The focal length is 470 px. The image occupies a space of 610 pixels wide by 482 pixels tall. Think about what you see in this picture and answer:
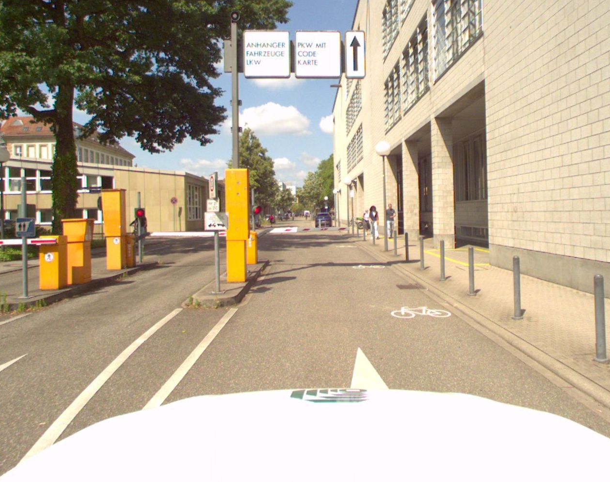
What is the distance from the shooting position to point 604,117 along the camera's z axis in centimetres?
701

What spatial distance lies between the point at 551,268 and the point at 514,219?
5.91 ft

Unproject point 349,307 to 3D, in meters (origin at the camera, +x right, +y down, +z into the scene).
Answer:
(0.71, 1.02, 7.41)

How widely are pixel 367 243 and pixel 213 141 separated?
10.8 m

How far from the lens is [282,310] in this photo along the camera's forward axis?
738 cm

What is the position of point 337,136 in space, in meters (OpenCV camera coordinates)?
(5.20, -16.15, 71.72)

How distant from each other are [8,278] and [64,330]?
8198 millimetres

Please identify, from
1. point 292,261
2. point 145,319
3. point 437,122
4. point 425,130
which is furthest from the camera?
point 425,130

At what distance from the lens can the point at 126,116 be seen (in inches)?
962

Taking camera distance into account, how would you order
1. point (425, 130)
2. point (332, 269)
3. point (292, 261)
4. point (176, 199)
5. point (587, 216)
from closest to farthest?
point (587, 216) → point (332, 269) → point (292, 261) → point (425, 130) → point (176, 199)

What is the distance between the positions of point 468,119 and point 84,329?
48.9 feet

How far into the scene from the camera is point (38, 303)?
804 centimetres

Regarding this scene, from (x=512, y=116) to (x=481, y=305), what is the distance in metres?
5.17

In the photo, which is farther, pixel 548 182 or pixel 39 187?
pixel 39 187

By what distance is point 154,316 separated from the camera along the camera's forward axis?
7061 mm

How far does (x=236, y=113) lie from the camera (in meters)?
10.4

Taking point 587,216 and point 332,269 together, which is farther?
point 332,269

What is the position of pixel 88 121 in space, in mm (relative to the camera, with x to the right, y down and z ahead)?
(-10901, -5987, 23835)

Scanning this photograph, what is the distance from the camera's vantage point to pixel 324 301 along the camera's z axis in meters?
7.90

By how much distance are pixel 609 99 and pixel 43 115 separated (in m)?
21.7

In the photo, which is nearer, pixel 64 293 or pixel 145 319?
pixel 145 319

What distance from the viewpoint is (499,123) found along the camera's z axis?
11.0 m

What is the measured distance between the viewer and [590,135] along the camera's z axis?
7377 millimetres
